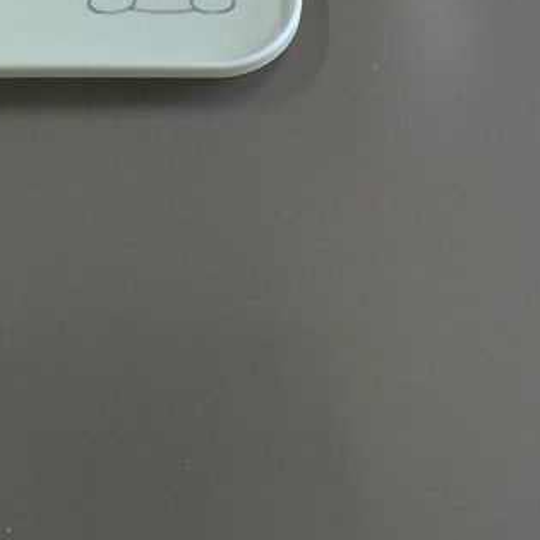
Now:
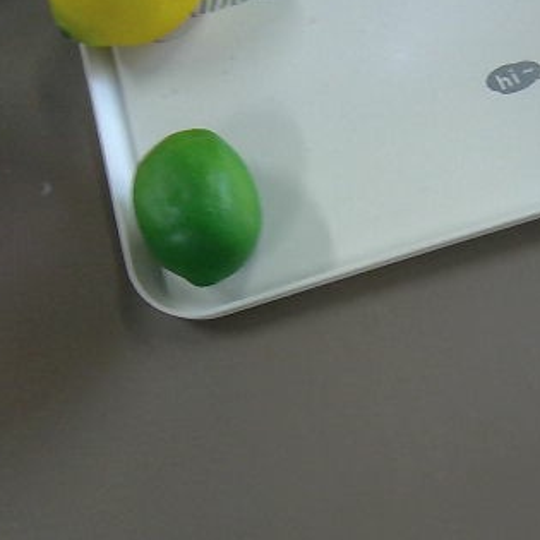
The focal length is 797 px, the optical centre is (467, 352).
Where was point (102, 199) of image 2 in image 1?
out of view
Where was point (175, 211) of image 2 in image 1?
out of view
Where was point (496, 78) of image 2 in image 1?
out of view
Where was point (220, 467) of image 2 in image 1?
out of view
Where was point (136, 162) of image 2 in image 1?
out of view
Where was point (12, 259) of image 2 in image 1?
out of view
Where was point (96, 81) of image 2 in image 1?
out of view
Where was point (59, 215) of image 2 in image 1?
out of view
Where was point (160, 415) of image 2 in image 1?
out of view
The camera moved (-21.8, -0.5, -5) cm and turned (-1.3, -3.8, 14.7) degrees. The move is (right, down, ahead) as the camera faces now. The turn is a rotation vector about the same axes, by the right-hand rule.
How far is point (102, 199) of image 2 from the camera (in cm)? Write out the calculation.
Match in image 1: out of view, so can't triangulate
Depth by eye: about 39.5 cm
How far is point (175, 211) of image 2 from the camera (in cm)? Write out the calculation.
Match in image 1: out of view, so can't triangulate
Depth by eye: about 33.8 cm
